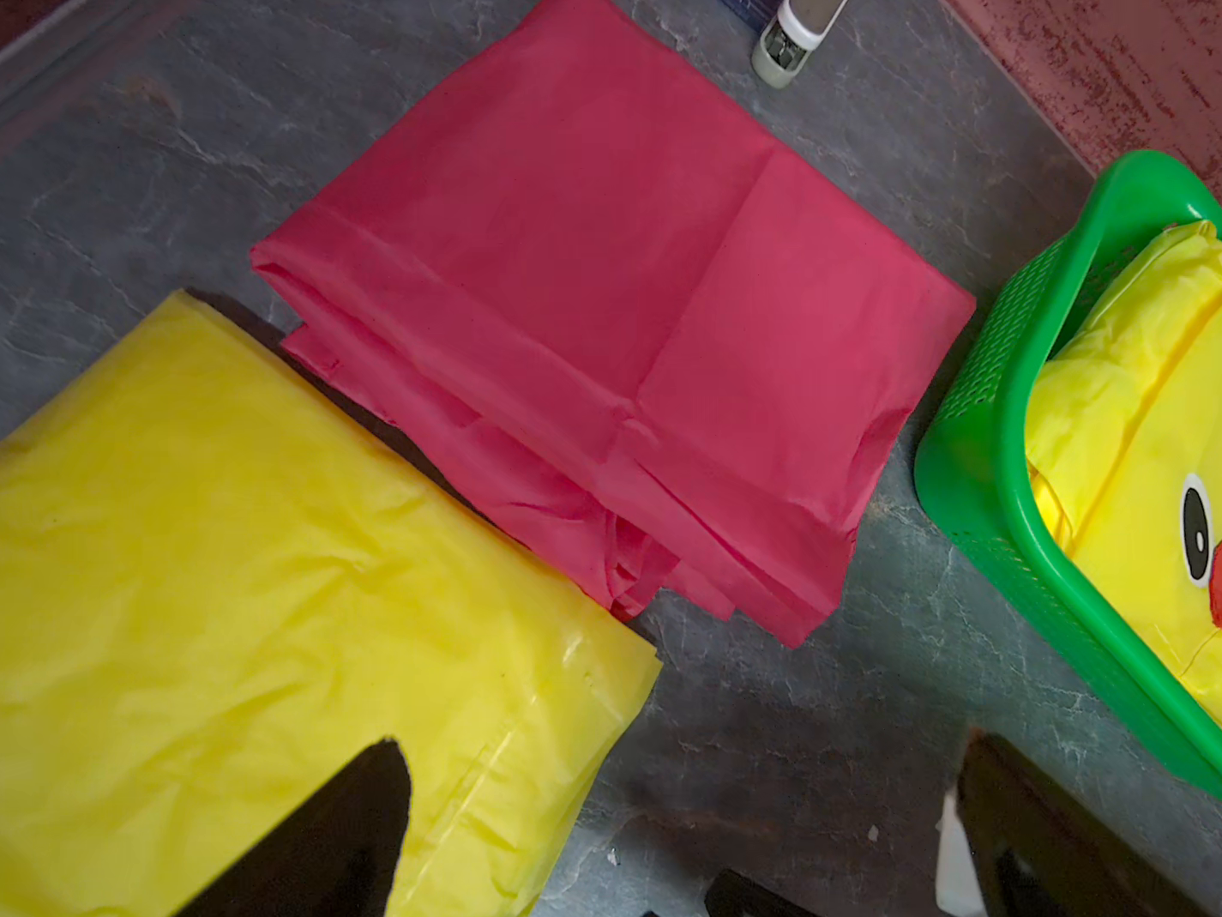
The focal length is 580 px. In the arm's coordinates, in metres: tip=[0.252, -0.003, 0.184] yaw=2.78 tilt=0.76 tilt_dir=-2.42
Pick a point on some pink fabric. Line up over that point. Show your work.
Pink fabric: pixel (580, 278)
Spot straight below the gripper: (535, 641)
Gap right in the picture ≈ 0.007 m
Gap up in the picture ≈ 0.136 m
Picture right, in the arm's axes = (cos(yaw), sin(yaw)) = (cos(2.78), sin(2.78)) = (-0.935, 0.354)
Picture up, in the arm's axes = (-sin(yaw), cos(yaw)) = (-0.354, -0.935)
Move = gap right * picture right + gap up * picture up = 0.007 * (-0.935, 0.354) + 0.136 * (-0.354, -0.935) = (-0.055, -0.125) m
New position = tip + move = (0.252, -0.003) + (-0.055, -0.125) = (0.197, -0.128) m
Distance to move = sqrt((-0.055)^2 + (-0.125)^2) = 0.137 m
Lined up before the move (within 0.02 m)? 0.137 >= 0.02, so no
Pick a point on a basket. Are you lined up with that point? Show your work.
Basket: pixel (974, 489)
Spot straight below the gripper: (535, 641)
Gap right in the picture ≈ 0.211 m
Gap up in the picture ≈ 0.062 m
Picture right, in the arm's axes = (cos(yaw), sin(yaw)) = (cos(2.78), sin(2.78)) = (-0.935, 0.354)
Picture up, in the arm's axes = (-sin(yaw), cos(yaw)) = (-0.354, -0.935)
Move = gap right * picture right + gap up * picture up = 0.211 * (-0.935, 0.354) + 0.062 * (-0.354, -0.935) = (-0.219, 0.017) m
New position = tip + move = (0.252, -0.003) + (-0.219, 0.017) = (0.033, 0.014) m
Distance to move = sqrt((-0.219)^2 + 0.017^2) = 0.220 m
Lined up (within 0.02 m)? 0.220 >= 0.02, so no
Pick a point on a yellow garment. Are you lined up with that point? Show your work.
Yellow garment: pixel (190, 596)
Spot straight below the gripper: (535, 641)
Gap right in the picture ≈ -0.116 m
Gap up in the picture ≈ 0.020 m
Picture right, in the arm's axes = (cos(yaw), sin(yaw)) = (cos(2.78), sin(2.78)) = (-0.935, 0.354)
Picture up, in the arm's axes = (-sin(yaw), cos(yaw)) = (-0.354, -0.935)
Move = gap right * picture right + gap up * picture up = -0.116 * (-0.935, 0.354) + 0.020 * (-0.354, -0.935) = (0.101, -0.060) m
New position = tip + move = (0.252, -0.003) + (0.101, -0.060) = (0.353, -0.063) m
Distance to move = sqrt(0.101^2 + (-0.060)^2) = 0.117 m
Lined up (within 0.02 m)? 0.117 >= 0.02, so no
